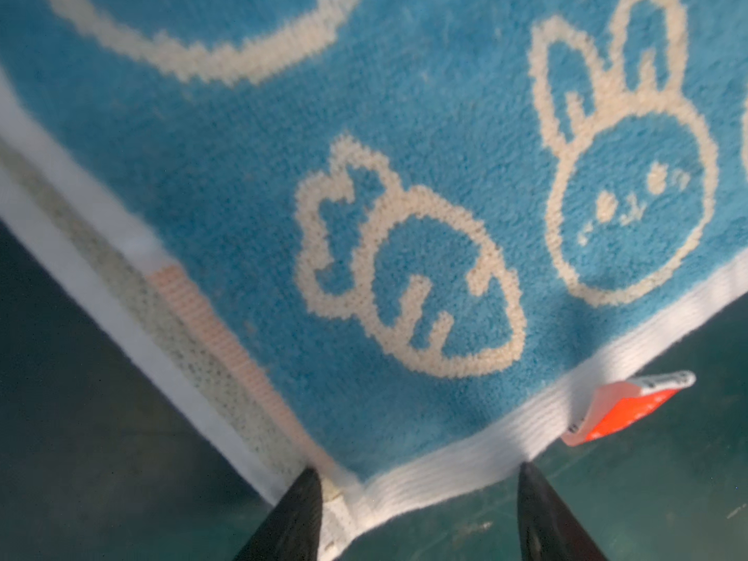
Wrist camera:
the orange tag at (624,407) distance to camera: 10.2 cm
